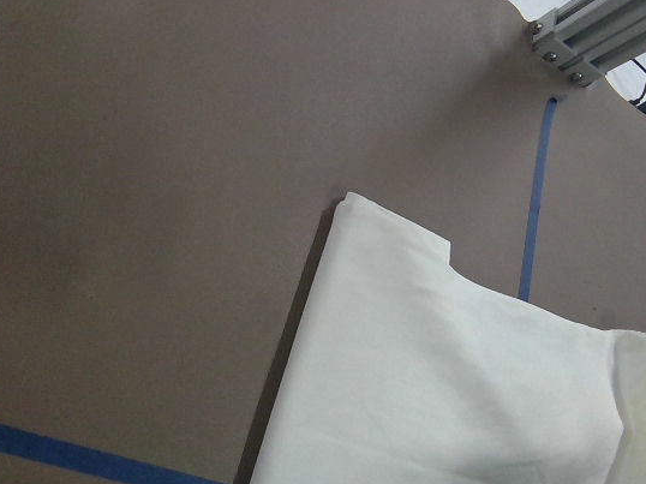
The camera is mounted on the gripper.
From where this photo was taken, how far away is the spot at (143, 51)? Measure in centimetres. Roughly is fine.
30 centimetres
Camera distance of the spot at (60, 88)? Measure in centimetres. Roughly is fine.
27 centimetres
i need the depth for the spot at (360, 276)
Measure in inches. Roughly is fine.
13 inches
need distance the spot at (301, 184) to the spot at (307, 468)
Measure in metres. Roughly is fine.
0.15 metres
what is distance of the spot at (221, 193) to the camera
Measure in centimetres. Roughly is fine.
30 centimetres
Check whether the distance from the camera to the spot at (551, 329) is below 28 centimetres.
no
